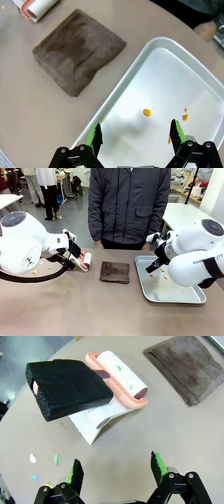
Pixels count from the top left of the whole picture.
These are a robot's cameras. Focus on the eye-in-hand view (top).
The spot at pixel (180,97) sits 24 cm from the camera.
The camera is separated from the metal tray at pixel (154,45) by 25 cm.
The camera sees the folded brown cloth at pixel (79,56) at a depth of 25 cm.
Measured from the camera, the farther of the spot at pixel (173,18) and the spot at pixel (193,107) is the spot at pixel (173,18).
A straight line from the metal tray at pixel (154,45) to the spot at pixel (8,47) would be 40 cm long.
Of the spot at pixel (8,47) and the spot at pixel (216,84), the lower depth value goes to the spot at pixel (216,84).
Straight-line distance, the folded brown cloth at pixel (79,56) to the spot at pixel (59,41): 7 cm.
The 3D distance between the spot at pixel (216,84) and the spot at pixel (180,97) comes to 11 cm.
